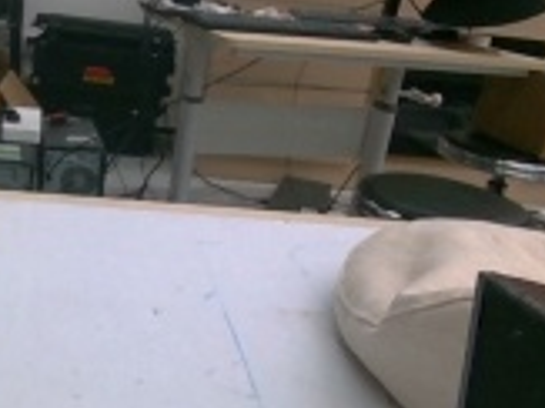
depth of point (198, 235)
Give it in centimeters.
42.6 centimeters.
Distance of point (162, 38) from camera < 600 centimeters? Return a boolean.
True
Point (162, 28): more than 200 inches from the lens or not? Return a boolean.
False
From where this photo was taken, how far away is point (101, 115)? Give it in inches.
111.8 inches.
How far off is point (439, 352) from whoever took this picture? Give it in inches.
9.9 inches.
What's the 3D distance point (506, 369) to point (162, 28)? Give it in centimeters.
285.5 centimeters.
